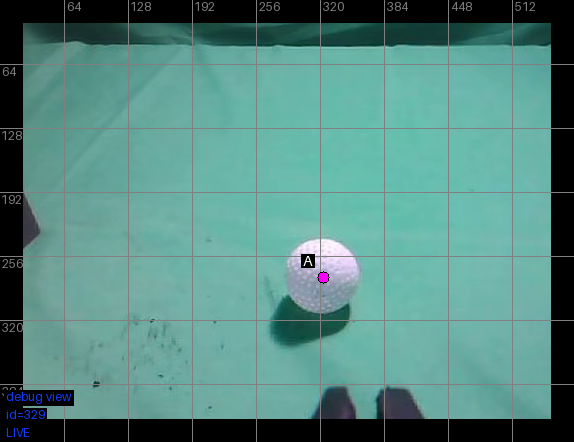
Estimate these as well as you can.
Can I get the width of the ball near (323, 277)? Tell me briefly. In reality, the ball near (323, 277) is 0.040 m wide.
